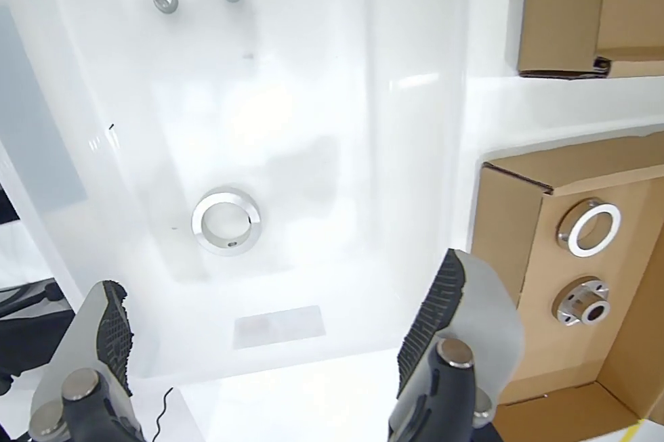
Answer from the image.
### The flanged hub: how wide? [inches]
1.9 inches.

